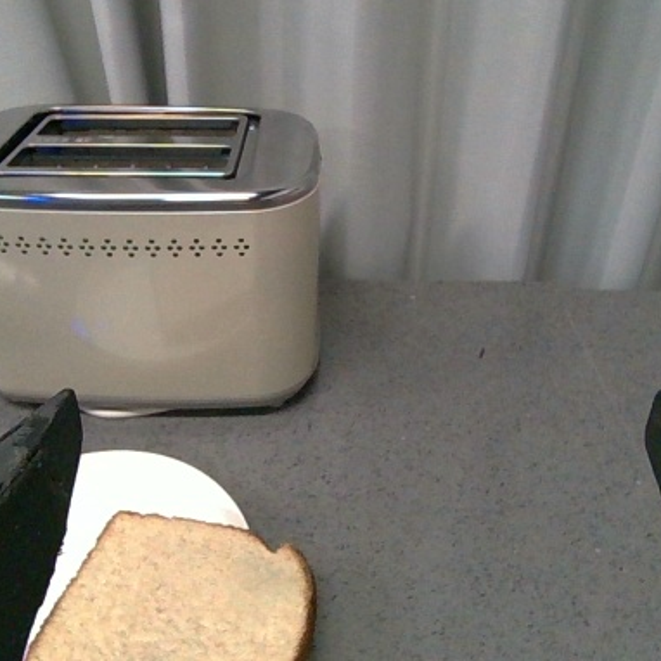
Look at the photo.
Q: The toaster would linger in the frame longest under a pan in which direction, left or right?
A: Left
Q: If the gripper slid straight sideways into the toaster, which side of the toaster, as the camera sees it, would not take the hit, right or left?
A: Left
